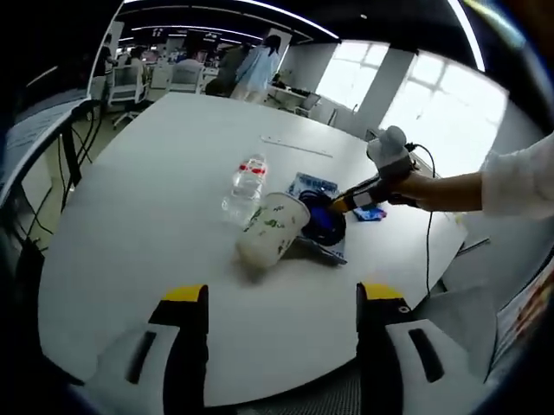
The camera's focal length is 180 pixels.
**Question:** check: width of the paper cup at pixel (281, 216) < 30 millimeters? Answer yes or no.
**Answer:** no

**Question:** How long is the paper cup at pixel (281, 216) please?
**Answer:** about 96 millimeters

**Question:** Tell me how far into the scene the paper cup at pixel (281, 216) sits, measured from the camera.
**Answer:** about 209 millimeters

